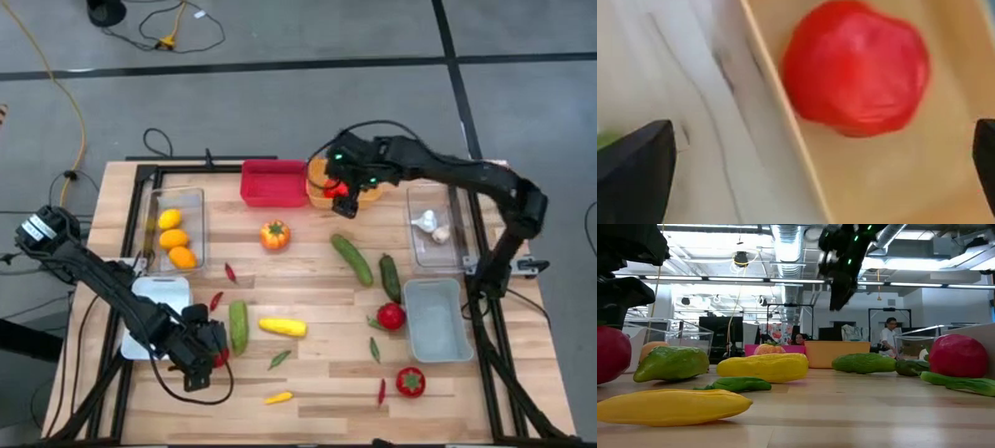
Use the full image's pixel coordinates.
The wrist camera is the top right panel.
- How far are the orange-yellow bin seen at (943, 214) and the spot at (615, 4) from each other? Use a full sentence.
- The direct distance between the orange-yellow bin seen at (943, 214) and the spot at (615, 4) works out to 24.0 centimetres.
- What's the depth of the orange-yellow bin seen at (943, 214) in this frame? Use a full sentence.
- The orange-yellow bin seen at (943, 214) is at a depth of 29.3 centimetres.
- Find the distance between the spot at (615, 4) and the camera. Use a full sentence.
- Along the camera's viewing axis, the spot at (615, 4) is 25.5 centimetres out.
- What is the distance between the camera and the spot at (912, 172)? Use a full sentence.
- The spot at (912, 172) has a depth from the camera of 30.1 centimetres.
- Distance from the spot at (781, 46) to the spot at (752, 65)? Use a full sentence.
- The distance separating the spot at (752, 65) and the spot at (781, 46) is roughly 2.2 centimetres.
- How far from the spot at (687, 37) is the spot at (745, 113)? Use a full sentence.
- The 3D distance between the spot at (745, 113) and the spot at (687, 37) comes to 5.8 centimetres.
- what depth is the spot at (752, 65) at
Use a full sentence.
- In this image, the depth of the spot at (752, 65) is roughly 27.7 centimetres.
